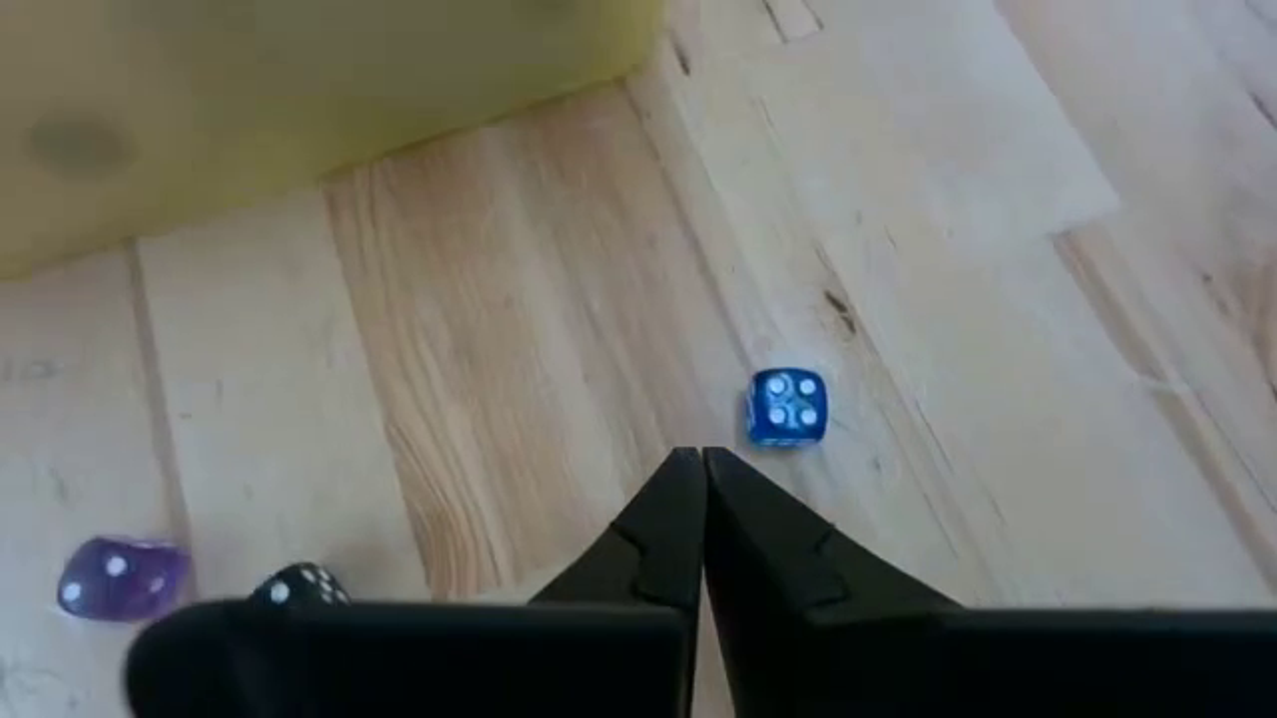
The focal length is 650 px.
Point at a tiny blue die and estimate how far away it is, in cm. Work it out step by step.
Location: (787, 399)
Edges: (747, 407), (827, 407)
Size in the image = 827 - 747 = 80 px
Physical size ≈ 1.5 cm
Depth = focal length × physical size / size in the image = 650 × 1.5 / 80 = 12.2 cm
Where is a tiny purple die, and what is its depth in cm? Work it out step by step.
Location: (126, 571)
Edges: (118, 622), (127, 538)
Size in the image = √((127 - 118)² + (622 - 538)²) = 84 px
Physical size ≈ 1.5 cm
Depth = focal length × physical size / size in the image = 650 × 1.5 / 84 = 11.6 cm
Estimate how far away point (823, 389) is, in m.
0.127
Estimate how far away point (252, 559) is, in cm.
13.0
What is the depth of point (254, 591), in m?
0.121
